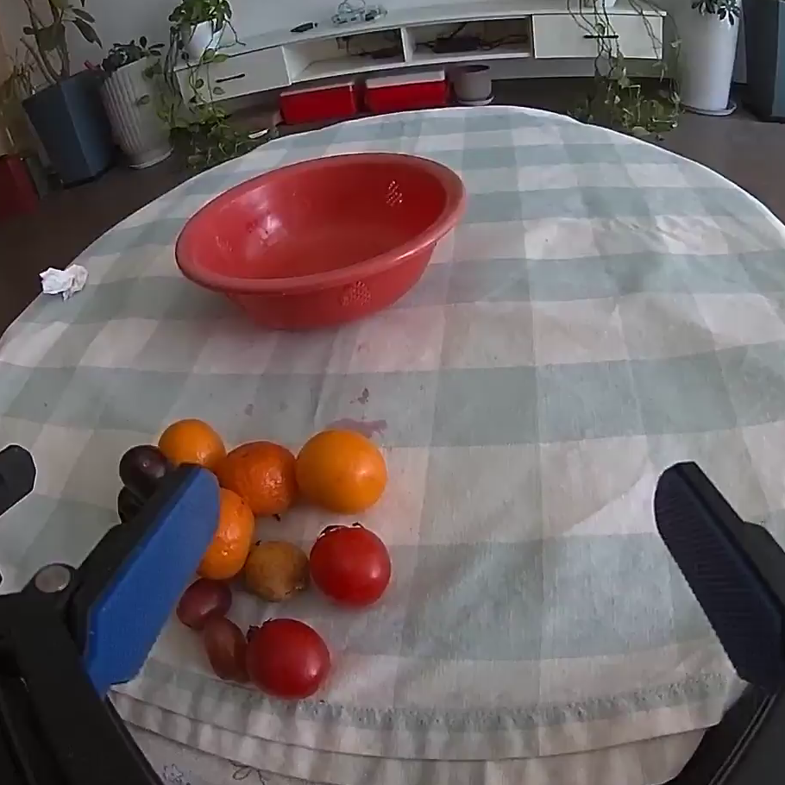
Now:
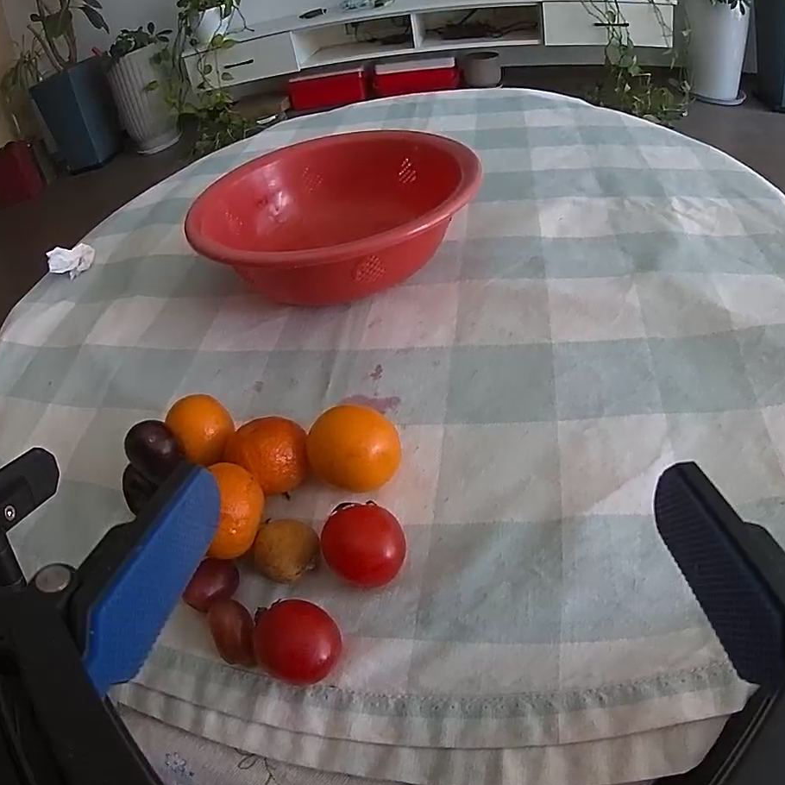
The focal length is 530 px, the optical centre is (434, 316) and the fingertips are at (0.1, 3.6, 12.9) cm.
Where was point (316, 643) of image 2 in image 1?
[306, 660]
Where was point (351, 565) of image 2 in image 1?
[339, 586]
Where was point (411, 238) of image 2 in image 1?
[397, 264]
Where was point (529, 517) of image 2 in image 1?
[512, 538]
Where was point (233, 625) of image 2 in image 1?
[226, 643]
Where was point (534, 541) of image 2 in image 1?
[516, 561]
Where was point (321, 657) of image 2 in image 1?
[311, 673]
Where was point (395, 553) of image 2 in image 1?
[381, 574]
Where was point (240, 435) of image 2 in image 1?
[231, 459]
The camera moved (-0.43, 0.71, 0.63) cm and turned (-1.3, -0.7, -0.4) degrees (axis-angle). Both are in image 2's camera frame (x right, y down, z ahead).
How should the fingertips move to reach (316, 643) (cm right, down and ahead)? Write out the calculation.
In image 1: (306, 660)
Lens distortion: too large to triangulate
Depth by eye: about 14.9 cm
Right of the camera: about -4.0 cm
Down from the camera: about 10.9 cm
From the fingertips = (right, down, depth) - fingertips = (-4.0, 10.9, 14.9) - (0.1, 3.6, 12.9) = (-4.1, 7.3, 2.0) cm
Is that point where the fingertips would close? no
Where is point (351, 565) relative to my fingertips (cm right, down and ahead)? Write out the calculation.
In image 1: (339, 586)
Lens distortion: too large to triangulate
Depth by eye: about 17.6 cm
Right of the camera: about -3.0 cm
Down from the camera: about 9.0 cm
From the fingertips = (right, down, depth) - fingertips = (-3.0, 9.0, 17.6) - (0.1, 3.6, 12.9) = (-3.1, 5.4, 4.7) cm
Is that point where the fingertips would close? no
